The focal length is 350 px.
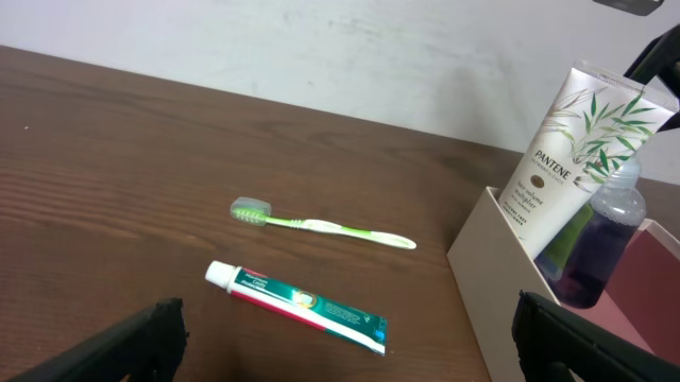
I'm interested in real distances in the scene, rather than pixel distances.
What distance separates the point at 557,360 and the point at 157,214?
0.326m

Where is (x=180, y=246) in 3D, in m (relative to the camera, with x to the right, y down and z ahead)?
(-0.140, 0.047, 0.294)

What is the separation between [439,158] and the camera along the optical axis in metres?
0.559

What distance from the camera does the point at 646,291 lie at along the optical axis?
33.6 cm

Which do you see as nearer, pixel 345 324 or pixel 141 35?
pixel 345 324

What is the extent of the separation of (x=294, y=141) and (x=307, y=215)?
0.158 meters

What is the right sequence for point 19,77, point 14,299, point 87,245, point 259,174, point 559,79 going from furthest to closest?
point 559,79
point 19,77
point 259,174
point 87,245
point 14,299

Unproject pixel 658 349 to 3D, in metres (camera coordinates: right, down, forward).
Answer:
(0.293, 0.147, 0.318)

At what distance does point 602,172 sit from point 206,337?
288 mm

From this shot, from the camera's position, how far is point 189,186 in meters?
0.359

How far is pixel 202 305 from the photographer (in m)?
0.255

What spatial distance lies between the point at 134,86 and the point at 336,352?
482mm

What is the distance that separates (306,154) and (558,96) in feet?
0.985

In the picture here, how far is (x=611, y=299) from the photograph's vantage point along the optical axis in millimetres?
369

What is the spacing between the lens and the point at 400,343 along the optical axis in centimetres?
26.9

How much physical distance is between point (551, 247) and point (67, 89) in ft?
1.945

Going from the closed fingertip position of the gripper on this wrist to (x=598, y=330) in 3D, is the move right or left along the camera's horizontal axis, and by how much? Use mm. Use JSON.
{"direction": "right", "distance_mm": 55}

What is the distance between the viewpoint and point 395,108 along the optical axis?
23.62 inches

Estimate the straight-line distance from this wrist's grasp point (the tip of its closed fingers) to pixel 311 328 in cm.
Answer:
18.0

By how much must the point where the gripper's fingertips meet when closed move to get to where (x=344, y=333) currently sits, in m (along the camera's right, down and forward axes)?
(0.002, 0.071, 0.159)

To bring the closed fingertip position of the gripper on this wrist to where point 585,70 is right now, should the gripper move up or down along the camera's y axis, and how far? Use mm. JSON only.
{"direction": "up", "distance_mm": 120}

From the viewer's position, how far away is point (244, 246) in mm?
311

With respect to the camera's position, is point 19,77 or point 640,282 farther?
point 19,77

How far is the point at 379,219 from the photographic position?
1.281ft

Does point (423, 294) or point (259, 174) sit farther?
point (259, 174)

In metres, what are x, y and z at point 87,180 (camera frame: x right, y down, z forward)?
(-0.247, -0.011, 0.330)

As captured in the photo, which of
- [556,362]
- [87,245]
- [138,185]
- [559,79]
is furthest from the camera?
[559,79]
